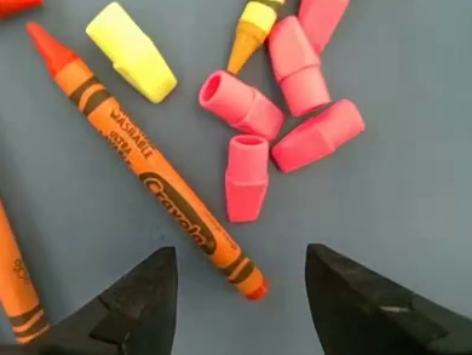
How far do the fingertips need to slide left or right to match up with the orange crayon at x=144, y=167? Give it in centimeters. 2.5 left
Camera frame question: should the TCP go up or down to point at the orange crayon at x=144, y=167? up
